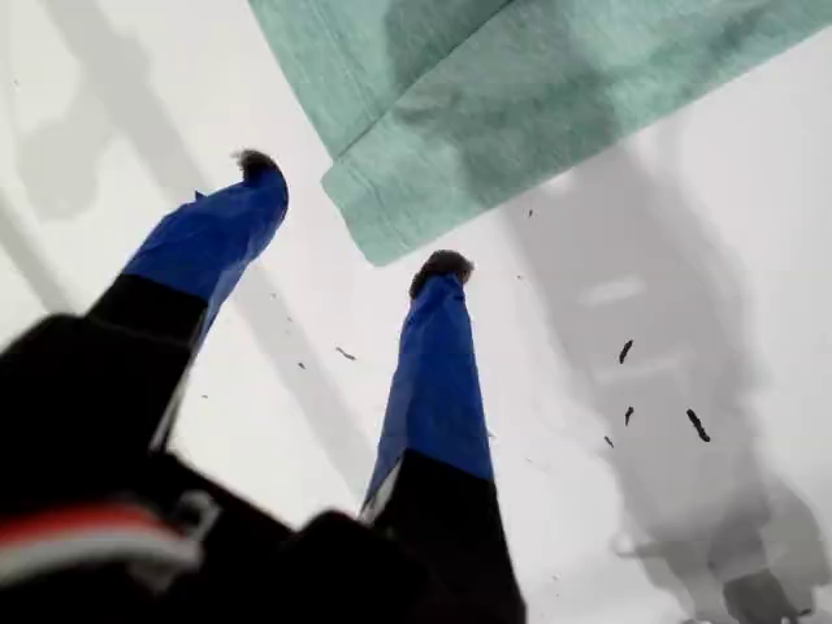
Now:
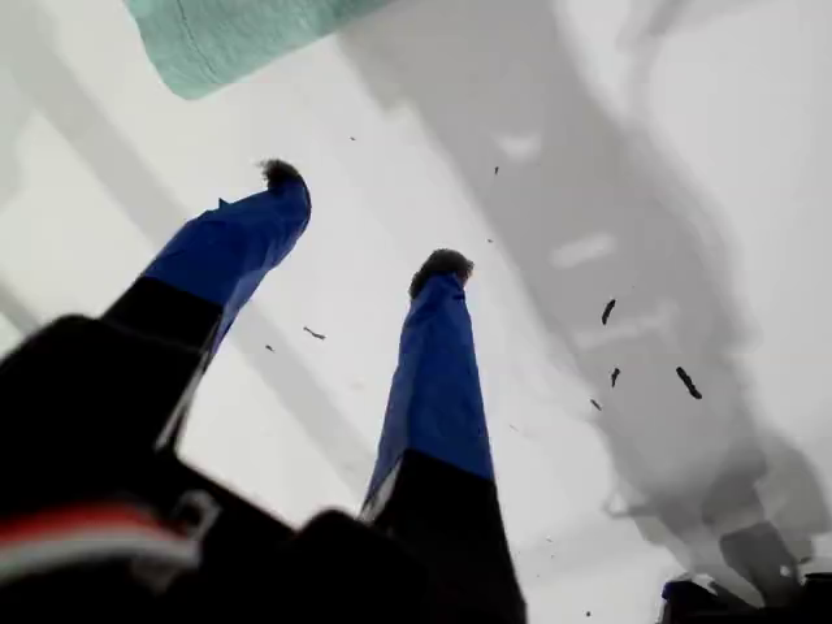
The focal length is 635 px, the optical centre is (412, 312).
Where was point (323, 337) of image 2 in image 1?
[353, 358]
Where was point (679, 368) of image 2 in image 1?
[689, 410]
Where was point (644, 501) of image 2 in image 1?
[650, 541]
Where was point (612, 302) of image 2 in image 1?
[630, 342]
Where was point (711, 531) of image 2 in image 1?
[715, 576]
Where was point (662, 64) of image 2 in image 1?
[690, 127]
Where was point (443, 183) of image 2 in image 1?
[481, 221]
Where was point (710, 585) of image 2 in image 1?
out of view
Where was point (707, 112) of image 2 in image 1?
[729, 173]
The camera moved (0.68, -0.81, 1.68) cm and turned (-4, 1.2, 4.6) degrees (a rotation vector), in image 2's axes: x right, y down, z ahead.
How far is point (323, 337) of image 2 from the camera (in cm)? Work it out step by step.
Same point in image 1: (353, 358)
Lens distortion: small
With the camera's turn undone = (353, 358) rotated by (4, -1.2, -4.6) degrees = (342, 319)
Shift in x = 342 - 323 = 19 px
Pixels from centre = 342 - 412 = -70 px
Depth = (focal length * move right - pixels from centre * move ahead) / shift = (635 * 0.68 - (-70) * 1.68) / 19 = (431.8 - (-117.6)) / 19 = 549.4 / 19 = 28.9 cm
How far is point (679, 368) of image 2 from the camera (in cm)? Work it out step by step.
Same point in image 1: (689, 410)
Lens distortion: small
With the camera's turn undone = (689, 410) rotated by (4, -1.2, -4.6) degrees = (677, 343)
Shift in y = 343 - 368 = -25 px
Pixels from centre = 343 - 312 = 31 px
Depth = (focal length * move down - pixels from centre * move ahead) / shift = (635 * (-0.81) - 31 * 1.68) / (-25) = (-514.35 - 52.08) / (-25) = -566.43 / (-25) = 22.7 cm
